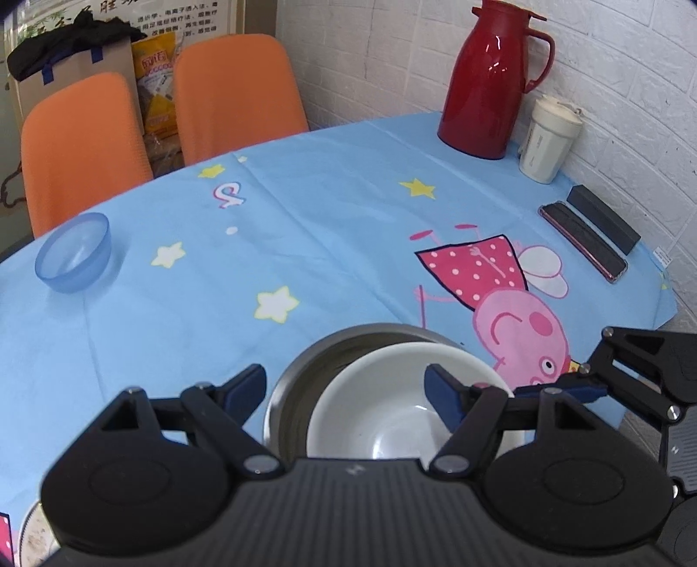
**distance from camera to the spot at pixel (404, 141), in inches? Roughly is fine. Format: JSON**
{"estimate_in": 20}

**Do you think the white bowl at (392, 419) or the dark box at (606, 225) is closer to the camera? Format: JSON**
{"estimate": "white bowl"}

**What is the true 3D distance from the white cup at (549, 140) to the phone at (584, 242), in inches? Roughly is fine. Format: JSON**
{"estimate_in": 7}

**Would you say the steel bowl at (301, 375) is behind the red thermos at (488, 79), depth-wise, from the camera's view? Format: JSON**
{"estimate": false}

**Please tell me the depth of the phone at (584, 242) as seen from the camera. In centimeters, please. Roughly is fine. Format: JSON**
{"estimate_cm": 37}

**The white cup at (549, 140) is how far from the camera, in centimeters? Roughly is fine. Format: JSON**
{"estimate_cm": 42}

